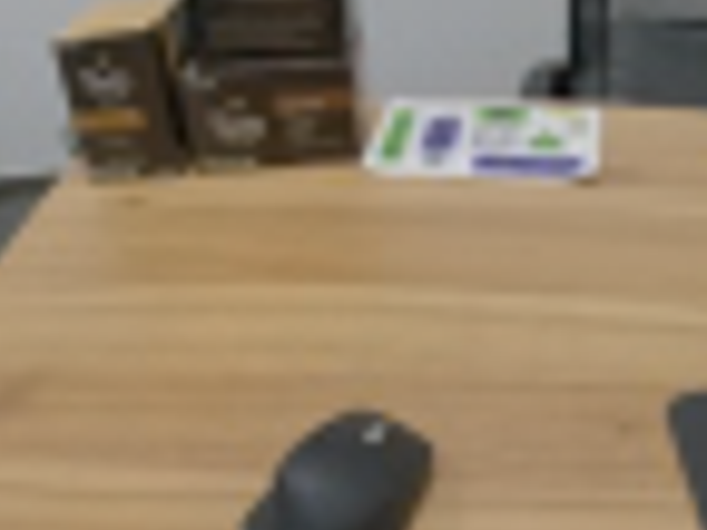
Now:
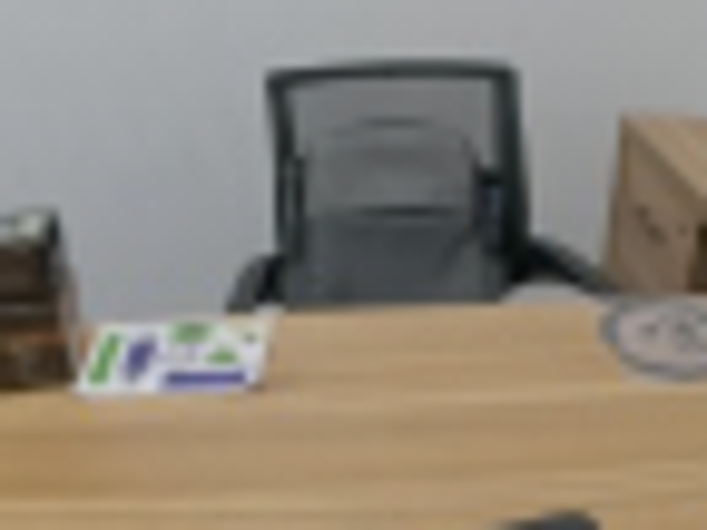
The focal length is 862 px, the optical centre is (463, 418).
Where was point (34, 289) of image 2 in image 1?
[321, 40]
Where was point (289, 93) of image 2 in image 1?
out of view
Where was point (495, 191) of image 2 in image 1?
out of view
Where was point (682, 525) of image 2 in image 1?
out of view
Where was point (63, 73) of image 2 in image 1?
out of view
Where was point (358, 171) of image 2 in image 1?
out of view
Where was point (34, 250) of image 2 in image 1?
out of view
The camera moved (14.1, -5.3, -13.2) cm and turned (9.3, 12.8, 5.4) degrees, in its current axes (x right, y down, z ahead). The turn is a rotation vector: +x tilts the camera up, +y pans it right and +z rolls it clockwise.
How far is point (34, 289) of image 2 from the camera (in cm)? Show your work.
Same point in image 1: (321, 40)
Lens distortion: too large to triangulate
Depth ≈ 76.0 cm
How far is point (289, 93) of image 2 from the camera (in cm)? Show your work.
Same point in image 1: out of view, so can't triangulate
Depth ≈ 132.3 cm
